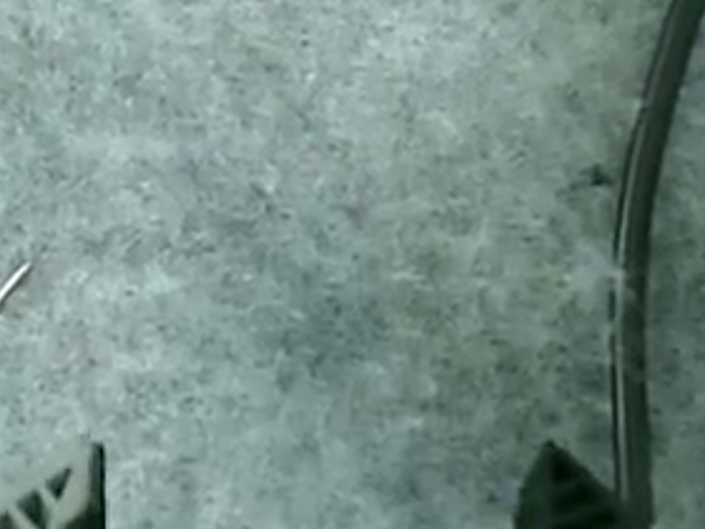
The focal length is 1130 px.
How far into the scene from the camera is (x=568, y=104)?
0.545 feet

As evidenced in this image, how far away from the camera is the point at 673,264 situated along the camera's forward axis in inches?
6.44

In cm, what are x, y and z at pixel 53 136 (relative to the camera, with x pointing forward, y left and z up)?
(16.8, 4.5, 1.9)

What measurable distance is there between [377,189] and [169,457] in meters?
0.050

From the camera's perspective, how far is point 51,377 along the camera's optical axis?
0.165 metres

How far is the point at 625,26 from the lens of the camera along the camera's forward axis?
0.167m

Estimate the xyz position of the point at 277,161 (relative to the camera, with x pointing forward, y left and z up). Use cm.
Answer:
(16.7, 1.1, 1.5)

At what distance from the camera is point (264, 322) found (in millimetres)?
165

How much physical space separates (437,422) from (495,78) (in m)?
0.050

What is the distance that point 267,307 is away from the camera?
0.165 meters

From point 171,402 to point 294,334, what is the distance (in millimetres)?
21

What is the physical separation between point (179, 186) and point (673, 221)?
70mm

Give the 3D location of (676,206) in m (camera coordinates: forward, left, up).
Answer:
(0.165, -0.045, 0.008)

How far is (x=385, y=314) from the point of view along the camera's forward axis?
0.164 m

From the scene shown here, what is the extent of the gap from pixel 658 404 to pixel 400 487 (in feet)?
0.122

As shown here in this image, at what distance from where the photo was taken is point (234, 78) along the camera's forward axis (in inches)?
6.63

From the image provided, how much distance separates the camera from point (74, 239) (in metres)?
0.167

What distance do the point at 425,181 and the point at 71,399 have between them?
61mm
